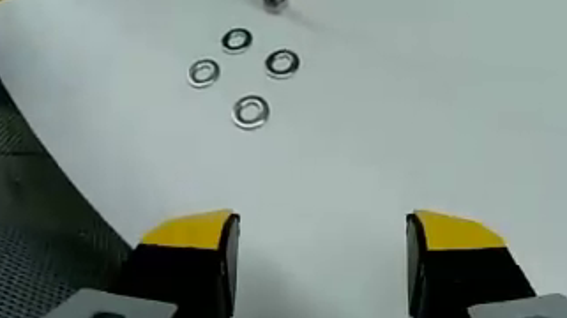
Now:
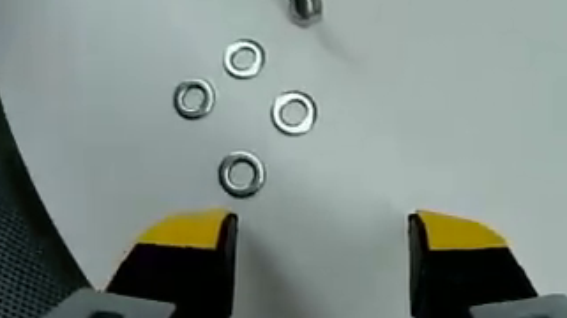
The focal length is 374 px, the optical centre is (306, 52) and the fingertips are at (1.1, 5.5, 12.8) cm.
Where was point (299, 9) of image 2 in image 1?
[270, 0]
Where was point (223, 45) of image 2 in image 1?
[218, 34]
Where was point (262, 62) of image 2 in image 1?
[250, 40]
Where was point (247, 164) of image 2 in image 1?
[252, 106]
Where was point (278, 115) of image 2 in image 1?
[269, 69]
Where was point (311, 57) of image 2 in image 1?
[289, 31]
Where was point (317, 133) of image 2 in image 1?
[302, 74]
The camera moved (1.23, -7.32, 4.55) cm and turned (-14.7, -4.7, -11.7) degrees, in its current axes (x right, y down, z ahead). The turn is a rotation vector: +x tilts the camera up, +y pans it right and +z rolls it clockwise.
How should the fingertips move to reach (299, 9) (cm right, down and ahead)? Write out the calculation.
Match in image 1: (270, 0)
Lens distortion: small
With the camera's turn undone = (270, 0) rotated by (14.7, 4.7, 11.7) degrees = (322, -106)
Disparity in y = -106 − 9 = -115 px
Pixels from centre = -106 − 52 = -158 px
Depth = (focal length × move down − pixels from centre × move ahead) ÷ disparity = (374 × (-7.32) − (-158) × 4.55) ÷ (-115) = (-2737.68 − (-718.9)) ÷ (-115) = -2018.78 ÷ (-115) = 17.6 cm
Right of the camera = (x − centre x) × depth ÷ focal length = (299 − 306) × 17.6 ÷ 374 = -0.3 cm
Down from the camera = (y − centre y) × depth ÷ focal length = (9 − 52) × 17.6 ÷ 374 = -2.0 cm
From the fingertips = (right, down, depth) − fingertips = (-0.3, -2.0, 17.6) − (1.1, 5.5, 12.8) = (-1.4, -7.5, 4.8) cm
Between the fingers? no
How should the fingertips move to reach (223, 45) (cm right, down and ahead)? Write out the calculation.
Match in image 1: (218, 34)
Lens distortion: small
With the camera's turn undone = (218, 34) rotated by (14.7, 4.7, 11.7) degrees = (262, -79)
Disparity in y = -79 − 45 = -124 px
Pixels from centre = -79 − 52 = -131 px
Depth = (focal length × move down − pixels from centre × move ahead) ÷ disparity = (374 × (-7.32) − (-131) × 4.55) ÷ (-124) = (-2737.68 − (-596.05)) ÷ (-124) = -2141.63 ÷ (-124) = 17.3 cm
Right of the camera = (x − centre x) × depth ÷ focal length = (223 − 306) × 17.3 ÷ 374 = -3.8 cm
Down from the camera = (y − centre y) × depth ÷ focal length = (45 − 52) × 17.3 ÷ 374 = -0.3 cm
From the fingertips = (right, down, depth) − fingertips = (-3.8, -0.3, 17.3) − (1.1, 5.5, 12.8) = (-4.9, -5.8, 4.5) cm
Between the fingers? no
